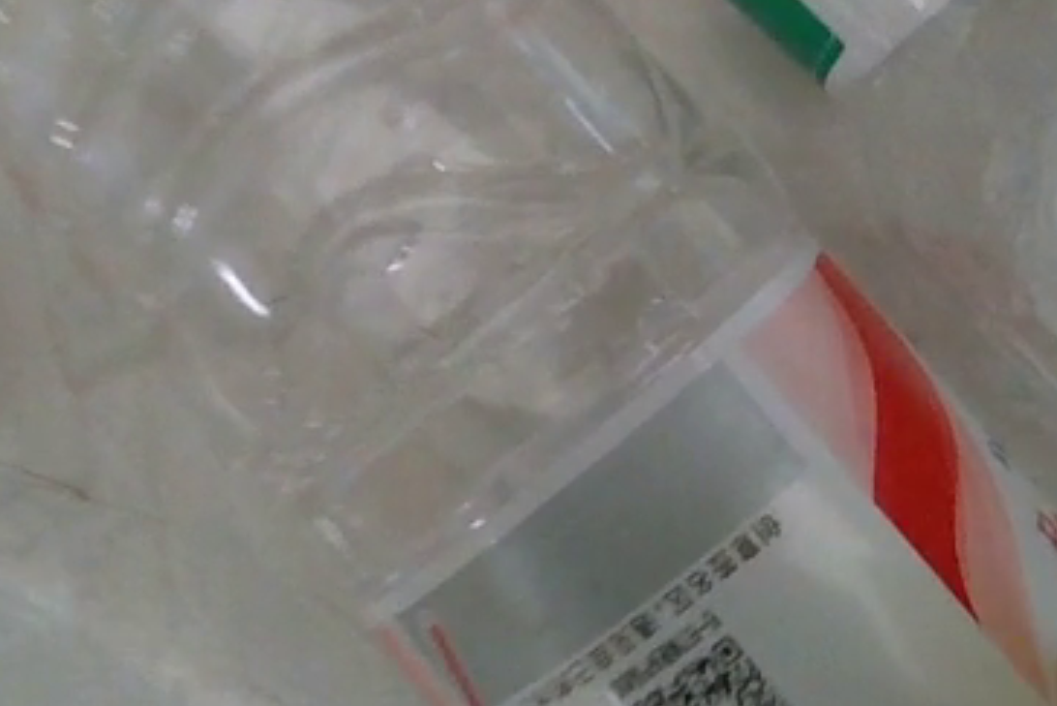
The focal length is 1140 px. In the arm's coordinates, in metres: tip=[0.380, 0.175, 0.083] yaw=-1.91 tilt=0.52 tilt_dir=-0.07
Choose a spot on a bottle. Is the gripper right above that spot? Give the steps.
Bottle: pixel (521, 326)
Where the gripper would land: (509, 597)
Gap right in the picture: about 0.000 m
Gap up in the picture: about 0.023 m
Picture right, in the arm's axes = (cos(yaw), sin(yaw)) = (cos(-1.91), sin(-1.91)) = (-0.333, -0.943)
Picture up, in the arm's axes = (-sin(yaw), cos(yaw)) = (0.943, -0.333)
Move = gap right * picture right + gap up * picture up = 0.000 * (-0.333, -0.943) + 0.023 * (0.943, -0.333) = (0.022, -0.008) m
New position = tip + move = (0.380, 0.175) + (0.022, -0.008) = (0.402, 0.167) m
Length of the move = sqrt(0.022^2 + (-0.008)^2) = 0.023 m
Lined up (within 0.02 m)? 0.023 >= 0.02, so no
